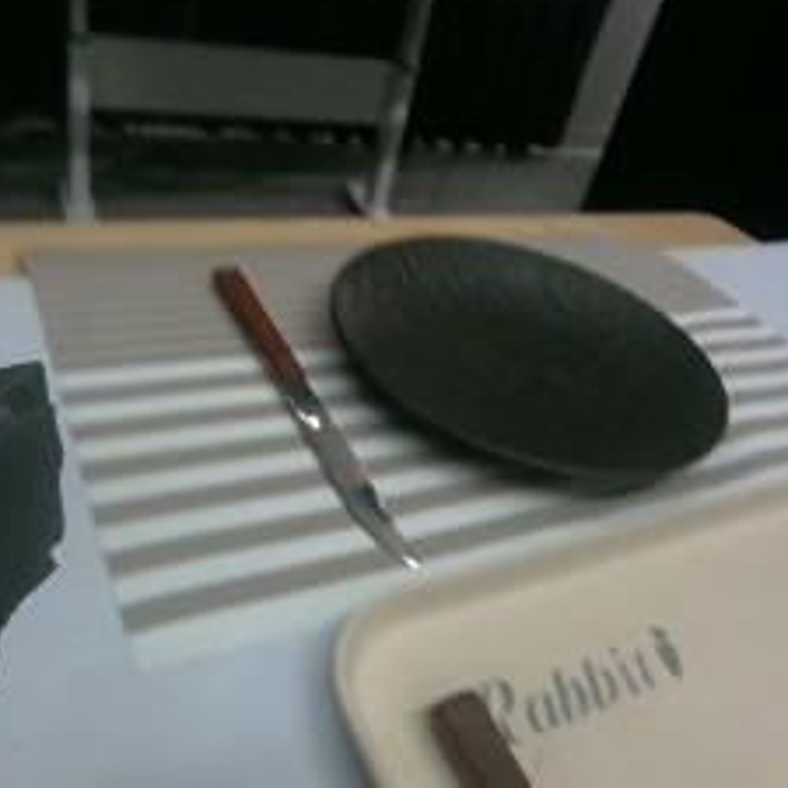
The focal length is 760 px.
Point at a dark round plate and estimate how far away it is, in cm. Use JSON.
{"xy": [530, 351], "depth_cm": 40.9}
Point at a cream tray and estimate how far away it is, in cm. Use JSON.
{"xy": [670, 646], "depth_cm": 27.4}
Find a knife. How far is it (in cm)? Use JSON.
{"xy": [309, 411], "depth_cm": 33.7}
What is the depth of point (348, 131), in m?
2.388
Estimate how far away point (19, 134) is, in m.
1.978
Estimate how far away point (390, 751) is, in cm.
22.2
